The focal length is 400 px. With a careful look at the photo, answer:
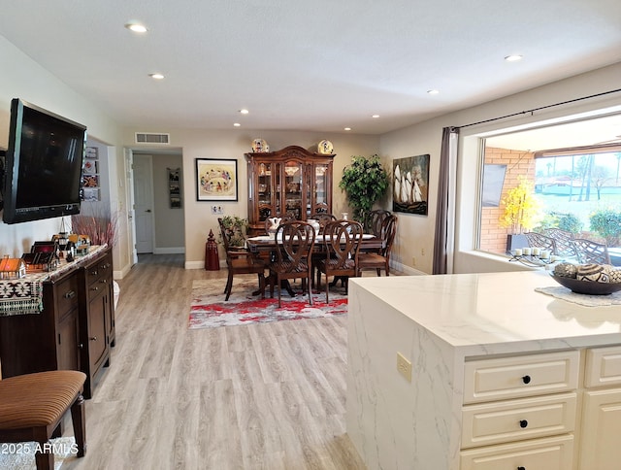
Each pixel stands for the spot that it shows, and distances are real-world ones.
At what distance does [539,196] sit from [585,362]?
359 centimetres

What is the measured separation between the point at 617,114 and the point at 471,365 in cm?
342

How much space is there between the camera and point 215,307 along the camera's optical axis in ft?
15.4

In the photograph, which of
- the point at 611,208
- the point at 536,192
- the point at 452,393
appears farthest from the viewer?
the point at 536,192

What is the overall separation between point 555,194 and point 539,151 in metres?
0.53

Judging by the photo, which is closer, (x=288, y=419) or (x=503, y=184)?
(x=288, y=419)

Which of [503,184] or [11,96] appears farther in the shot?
[503,184]

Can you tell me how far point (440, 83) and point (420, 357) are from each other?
3193 mm

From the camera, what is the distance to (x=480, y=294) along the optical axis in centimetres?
192

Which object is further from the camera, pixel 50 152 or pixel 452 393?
pixel 50 152

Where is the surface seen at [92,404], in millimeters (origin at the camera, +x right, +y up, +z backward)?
(-1399, -1087, -2561)

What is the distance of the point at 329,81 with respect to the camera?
12.4ft

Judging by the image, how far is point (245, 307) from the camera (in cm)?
468

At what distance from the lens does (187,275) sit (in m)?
6.50

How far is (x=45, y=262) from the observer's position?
230cm

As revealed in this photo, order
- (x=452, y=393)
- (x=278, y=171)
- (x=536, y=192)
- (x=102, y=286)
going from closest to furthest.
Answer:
(x=452, y=393) < (x=102, y=286) < (x=536, y=192) < (x=278, y=171)

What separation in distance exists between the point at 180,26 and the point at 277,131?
450cm

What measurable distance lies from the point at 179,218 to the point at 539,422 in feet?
27.6

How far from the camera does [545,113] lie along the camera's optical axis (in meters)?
3.86

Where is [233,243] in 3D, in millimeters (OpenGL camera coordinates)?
(-1306, -140, -6754)

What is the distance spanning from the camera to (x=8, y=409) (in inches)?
65.4

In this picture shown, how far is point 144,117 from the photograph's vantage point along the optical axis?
5.66 meters

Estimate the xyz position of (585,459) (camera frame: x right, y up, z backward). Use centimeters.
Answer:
(101, -83, -147)
